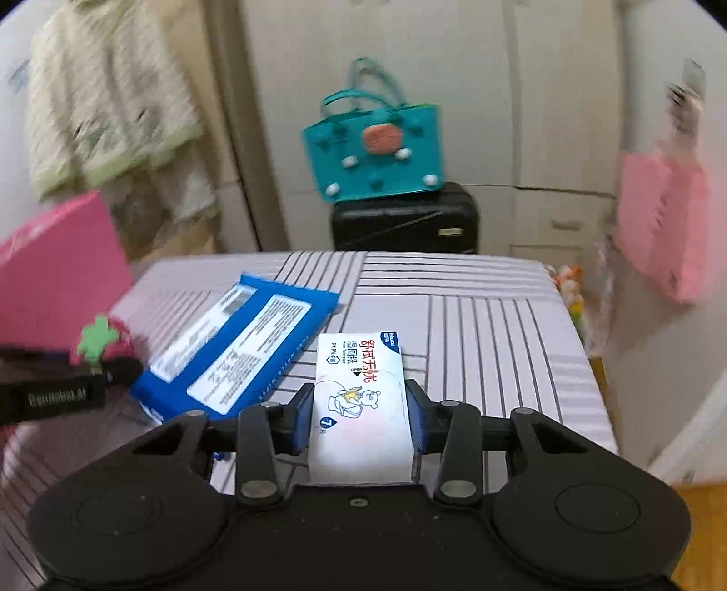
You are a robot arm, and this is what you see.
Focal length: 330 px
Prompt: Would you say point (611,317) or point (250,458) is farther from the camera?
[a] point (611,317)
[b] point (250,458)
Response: [a]

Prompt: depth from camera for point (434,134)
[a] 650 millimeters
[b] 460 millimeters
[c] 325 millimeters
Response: [a]

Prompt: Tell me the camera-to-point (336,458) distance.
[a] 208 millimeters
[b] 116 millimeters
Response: [b]

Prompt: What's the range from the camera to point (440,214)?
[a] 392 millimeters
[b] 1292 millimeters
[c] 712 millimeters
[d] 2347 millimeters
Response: [c]

